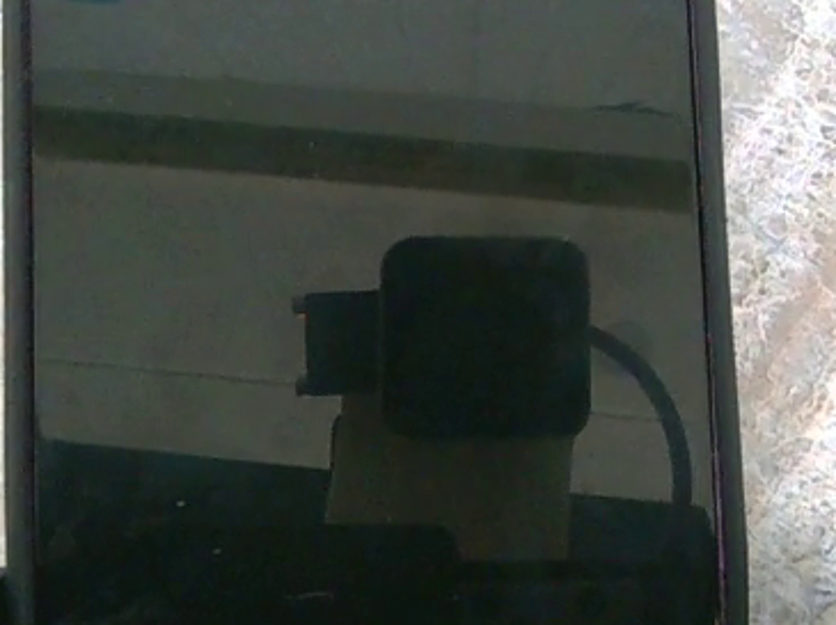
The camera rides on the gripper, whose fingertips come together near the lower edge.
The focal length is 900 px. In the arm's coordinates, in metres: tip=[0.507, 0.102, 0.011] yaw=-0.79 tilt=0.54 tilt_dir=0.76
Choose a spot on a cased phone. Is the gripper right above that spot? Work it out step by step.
Cased phone: pixel (363, 312)
Going straight down, the gripper lands at: (447, 617)
Offset right in the image: about -0.009 m
Offset up in the image: about 0.032 m
Image right, in the arm's axes = (cos(yaw), sin(yaw)) = (cos(-0.79), sin(-0.79)) = (0.704, -0.710)
Image up, in the arm's axes = (-sin(yaw), cos(yaw)) = (0.710, 0.704)
Move = offset right * image right + offset up * image up = -0.009 * (0.704, -0.710) + 0.032 * (0.710, 0.704) = (0.016, 0.029) m
Target = tip + move = (0.507, 0.102) + (0.016, 0.029) = (0.523, 0.131) m
Distance to move = sqrt(0.016^2 + 0.029^2) = 0.033 m
Lined up (within 0.02 m)? 0.033 >= 0.02, so no
